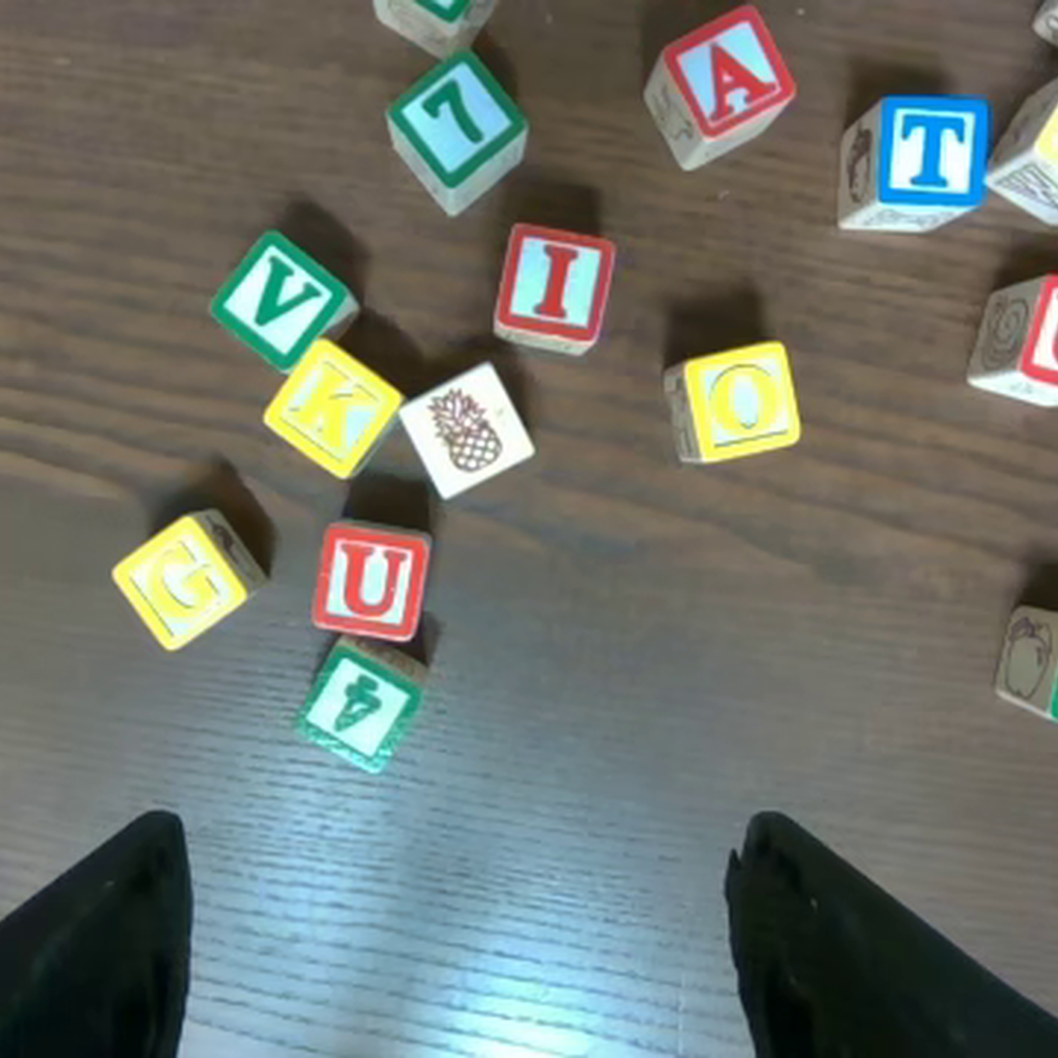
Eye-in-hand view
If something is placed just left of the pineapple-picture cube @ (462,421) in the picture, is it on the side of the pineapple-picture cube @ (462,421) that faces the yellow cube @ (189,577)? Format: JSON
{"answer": "yes"}
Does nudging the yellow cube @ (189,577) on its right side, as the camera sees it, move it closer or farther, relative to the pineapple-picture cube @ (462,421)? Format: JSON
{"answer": "farther"}
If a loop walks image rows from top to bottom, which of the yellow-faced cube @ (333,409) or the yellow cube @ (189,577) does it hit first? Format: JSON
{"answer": "the yellow-faced cube"}
